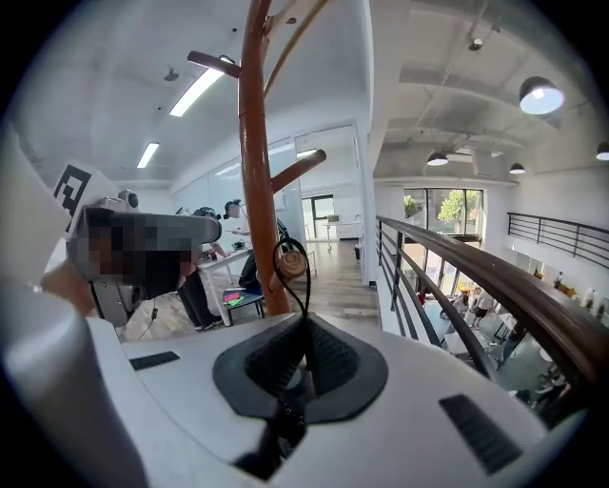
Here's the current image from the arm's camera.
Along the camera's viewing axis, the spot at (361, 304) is 1.7 m out.
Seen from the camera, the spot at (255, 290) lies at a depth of 1.4 m.
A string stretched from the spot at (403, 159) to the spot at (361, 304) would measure 4.2 m.
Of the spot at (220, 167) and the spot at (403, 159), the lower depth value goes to the spot at (220, 167).
